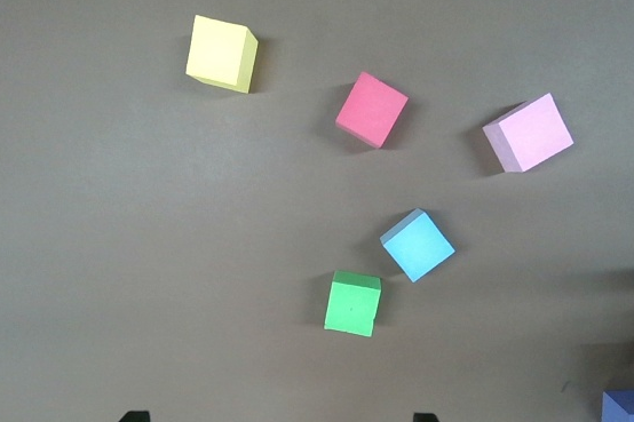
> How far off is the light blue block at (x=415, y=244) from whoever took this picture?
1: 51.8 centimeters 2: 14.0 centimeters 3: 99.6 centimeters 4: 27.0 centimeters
1
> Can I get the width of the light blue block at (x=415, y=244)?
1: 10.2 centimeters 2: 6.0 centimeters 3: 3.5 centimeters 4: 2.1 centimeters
2
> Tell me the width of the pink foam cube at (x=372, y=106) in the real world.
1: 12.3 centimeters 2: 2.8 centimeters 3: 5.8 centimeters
3
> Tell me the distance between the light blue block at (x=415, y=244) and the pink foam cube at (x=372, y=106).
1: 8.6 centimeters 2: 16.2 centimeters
2
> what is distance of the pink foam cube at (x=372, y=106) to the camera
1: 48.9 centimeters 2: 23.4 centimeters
1
